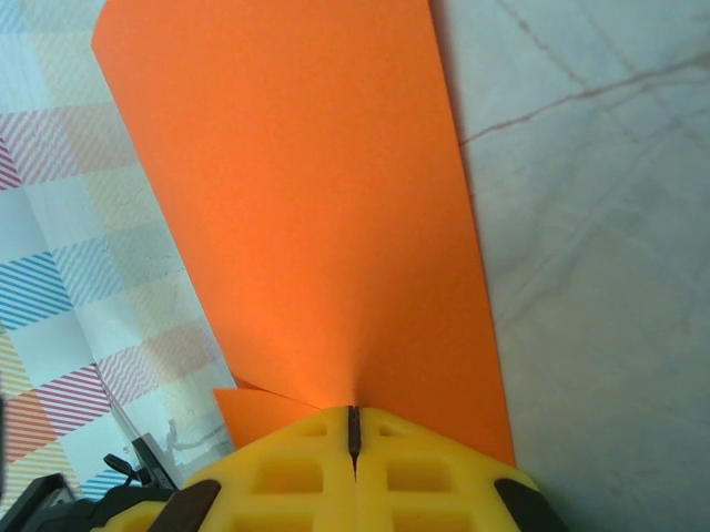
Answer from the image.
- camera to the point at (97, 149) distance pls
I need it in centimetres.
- about 19 cm
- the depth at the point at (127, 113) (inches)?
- about 5 in
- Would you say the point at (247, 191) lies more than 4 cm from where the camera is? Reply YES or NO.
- YES
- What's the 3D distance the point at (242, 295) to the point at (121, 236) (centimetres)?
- about 13 cm
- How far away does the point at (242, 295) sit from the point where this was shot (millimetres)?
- about 115 mm
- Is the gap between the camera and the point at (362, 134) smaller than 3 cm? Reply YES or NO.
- NO
